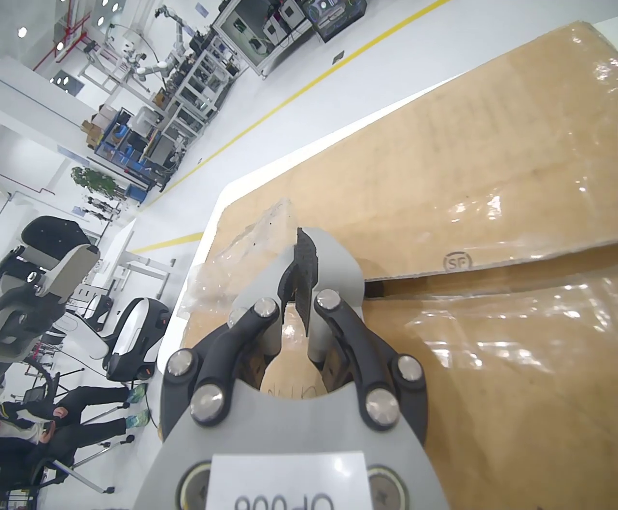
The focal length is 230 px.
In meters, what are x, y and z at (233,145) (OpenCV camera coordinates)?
(-0.806, -1.279, 2.852)

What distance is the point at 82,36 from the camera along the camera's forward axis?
4159 mm

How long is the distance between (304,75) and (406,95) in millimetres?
1443

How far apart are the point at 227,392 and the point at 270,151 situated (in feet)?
7.33

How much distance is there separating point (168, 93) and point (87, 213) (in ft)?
11.89

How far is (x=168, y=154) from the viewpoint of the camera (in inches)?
186.62

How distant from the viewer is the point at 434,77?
3.754ft

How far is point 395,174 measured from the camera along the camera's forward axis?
124 millimetres

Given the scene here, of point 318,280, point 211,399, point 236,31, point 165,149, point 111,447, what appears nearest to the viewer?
point 211,399

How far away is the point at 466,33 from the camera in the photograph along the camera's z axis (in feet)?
3.61

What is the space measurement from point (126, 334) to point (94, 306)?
1978 mm

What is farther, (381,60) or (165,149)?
(165,149)

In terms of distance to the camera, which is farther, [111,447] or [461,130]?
[111,447]

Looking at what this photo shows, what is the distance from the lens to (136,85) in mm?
4515

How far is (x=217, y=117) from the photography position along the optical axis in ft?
13.19

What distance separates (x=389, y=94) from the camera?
1326 millimetres

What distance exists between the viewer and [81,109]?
452.4 cm

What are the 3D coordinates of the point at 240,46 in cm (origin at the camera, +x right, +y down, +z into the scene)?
(-74.0, -261.0, 285.9)

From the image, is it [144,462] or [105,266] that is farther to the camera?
[105,266]

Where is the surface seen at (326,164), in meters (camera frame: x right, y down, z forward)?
(0.021, -0.063, 0.173)

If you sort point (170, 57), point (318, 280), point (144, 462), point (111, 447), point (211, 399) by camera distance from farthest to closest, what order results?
1. point (170, 57)
2. point (111, 447)
3. point (144, 462)
4. point (318, 280)
5. point (211, 399)

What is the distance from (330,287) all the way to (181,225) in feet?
10.56

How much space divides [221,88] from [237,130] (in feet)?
6.85
